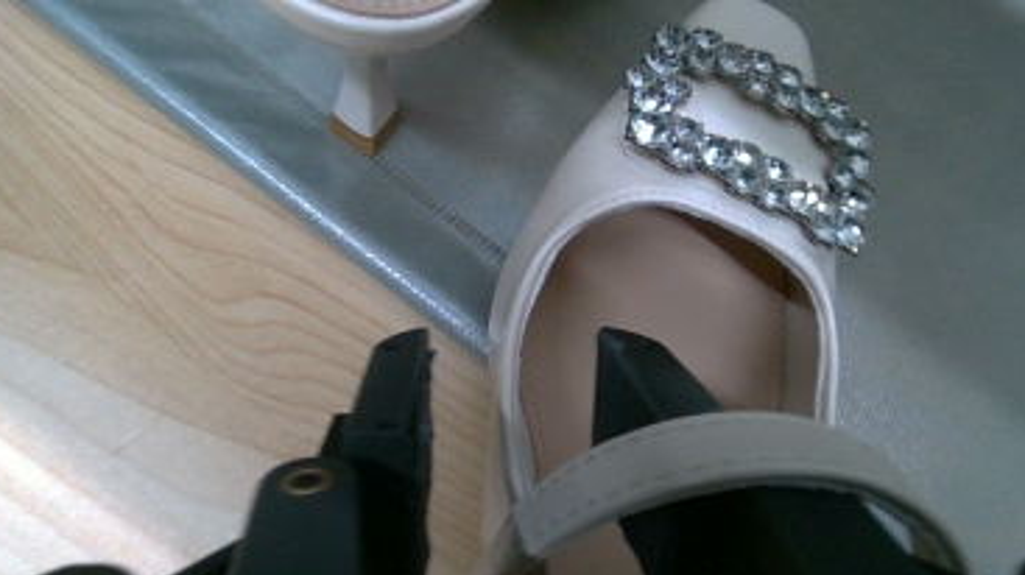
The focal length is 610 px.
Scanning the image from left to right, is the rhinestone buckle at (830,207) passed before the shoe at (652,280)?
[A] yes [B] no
B
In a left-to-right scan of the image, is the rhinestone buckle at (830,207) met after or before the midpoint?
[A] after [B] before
A
